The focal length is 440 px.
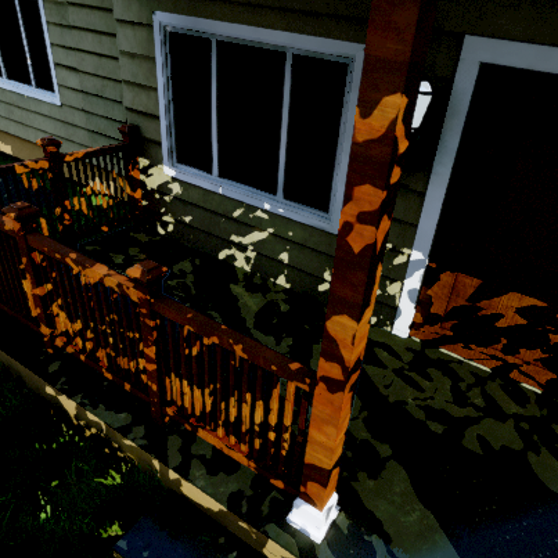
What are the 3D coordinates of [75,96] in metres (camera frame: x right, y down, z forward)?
(-2.73, -2.49, 6.37)

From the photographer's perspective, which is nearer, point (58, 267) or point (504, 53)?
point (504, 53)

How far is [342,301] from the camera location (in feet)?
5.06

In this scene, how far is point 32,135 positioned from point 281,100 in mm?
5488

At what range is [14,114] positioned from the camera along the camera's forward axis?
7.41m

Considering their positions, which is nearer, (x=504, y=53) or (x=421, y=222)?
(x=504, y=53)

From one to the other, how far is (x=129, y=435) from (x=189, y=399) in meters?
0.48

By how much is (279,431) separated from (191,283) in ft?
6.06

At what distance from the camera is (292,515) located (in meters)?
2.26

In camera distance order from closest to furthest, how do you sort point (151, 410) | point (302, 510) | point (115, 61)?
point (302, 510)
point (151, 410)
point (115, 61)

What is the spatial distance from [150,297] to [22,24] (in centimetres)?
616

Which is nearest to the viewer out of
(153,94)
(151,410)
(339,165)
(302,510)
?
(302,510)

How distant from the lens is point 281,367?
6.33 ft

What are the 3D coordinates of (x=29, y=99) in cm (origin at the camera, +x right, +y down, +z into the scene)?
(-365, -268, 702)

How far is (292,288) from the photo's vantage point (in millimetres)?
4178

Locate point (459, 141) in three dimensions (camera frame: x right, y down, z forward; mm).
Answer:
(1183, -895, 2790)

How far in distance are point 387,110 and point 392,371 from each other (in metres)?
2.47

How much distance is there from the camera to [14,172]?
379 cm

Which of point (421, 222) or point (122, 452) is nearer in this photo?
point (122, 452)

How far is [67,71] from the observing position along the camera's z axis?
20.5ft

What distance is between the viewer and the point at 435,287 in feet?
11.0

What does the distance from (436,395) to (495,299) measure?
2.71ft

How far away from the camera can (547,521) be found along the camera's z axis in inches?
91.0
